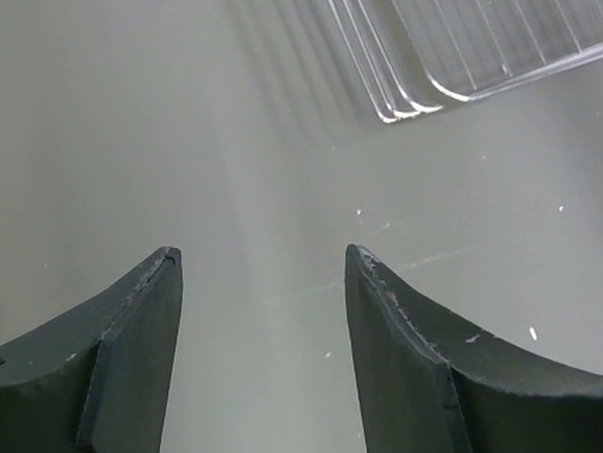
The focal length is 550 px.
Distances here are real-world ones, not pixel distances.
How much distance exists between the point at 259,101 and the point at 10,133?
15.7cm

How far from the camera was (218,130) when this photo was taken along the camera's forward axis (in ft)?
1.151

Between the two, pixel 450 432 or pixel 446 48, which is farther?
pixel 446 48

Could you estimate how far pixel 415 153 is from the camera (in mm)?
380

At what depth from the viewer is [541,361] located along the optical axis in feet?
0.266

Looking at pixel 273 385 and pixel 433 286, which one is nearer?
pixel 273 385

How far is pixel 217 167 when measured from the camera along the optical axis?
1.142ft

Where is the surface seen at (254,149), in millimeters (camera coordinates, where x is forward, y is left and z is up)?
(355, 31, 50)

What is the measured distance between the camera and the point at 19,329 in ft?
1.024

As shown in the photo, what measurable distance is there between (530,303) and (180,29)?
297 mm

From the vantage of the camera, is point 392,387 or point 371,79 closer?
point 392,387

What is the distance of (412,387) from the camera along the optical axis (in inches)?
3.36

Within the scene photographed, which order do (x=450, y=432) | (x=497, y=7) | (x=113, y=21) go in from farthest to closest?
(x=497, y=7), (x=113, y=21), (x=450, y=432)

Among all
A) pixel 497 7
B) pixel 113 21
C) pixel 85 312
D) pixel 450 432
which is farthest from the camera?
pixel 497 7

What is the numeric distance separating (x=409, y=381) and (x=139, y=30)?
32.3cm

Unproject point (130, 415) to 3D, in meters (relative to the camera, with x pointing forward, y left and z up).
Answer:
(0.097, 0.030, -0.033)

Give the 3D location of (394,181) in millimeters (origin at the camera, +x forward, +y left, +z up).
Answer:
(375, -61, 30)

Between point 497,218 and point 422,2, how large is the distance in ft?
0.532

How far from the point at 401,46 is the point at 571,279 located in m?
0.199

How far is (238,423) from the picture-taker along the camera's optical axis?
1.101ft

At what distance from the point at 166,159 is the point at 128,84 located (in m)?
0.055

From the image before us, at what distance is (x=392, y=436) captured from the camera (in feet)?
0.327

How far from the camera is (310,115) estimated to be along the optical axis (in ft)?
1.201
